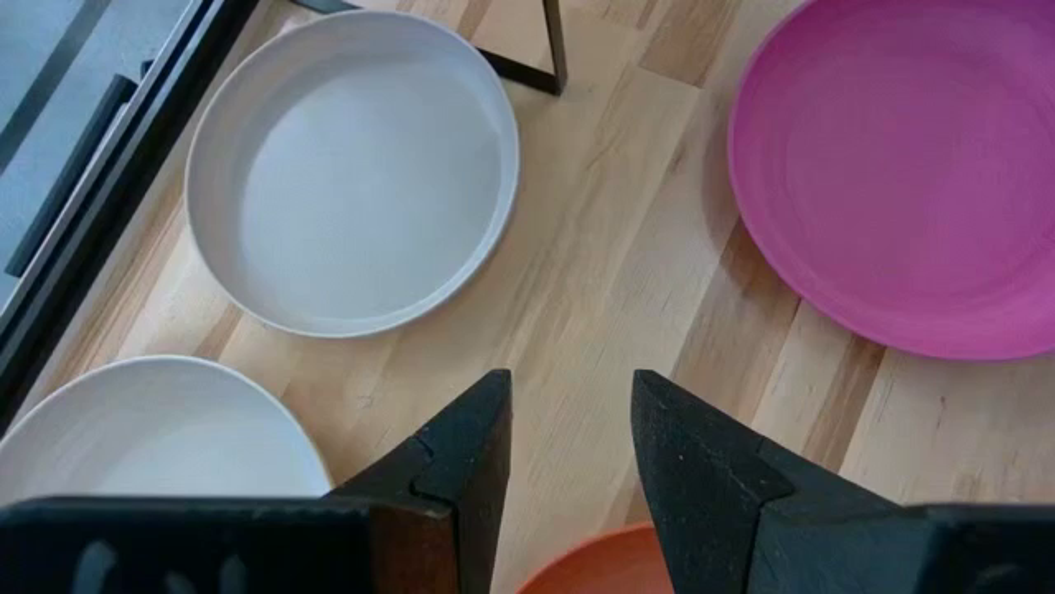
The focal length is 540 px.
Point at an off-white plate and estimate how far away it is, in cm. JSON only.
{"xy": [353, 165], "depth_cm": 30.6}
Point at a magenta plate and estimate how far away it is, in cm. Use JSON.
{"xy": [892, 126], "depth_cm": 27.3}
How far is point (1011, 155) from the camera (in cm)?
26.3
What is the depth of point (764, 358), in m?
0.262
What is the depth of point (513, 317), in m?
0.280
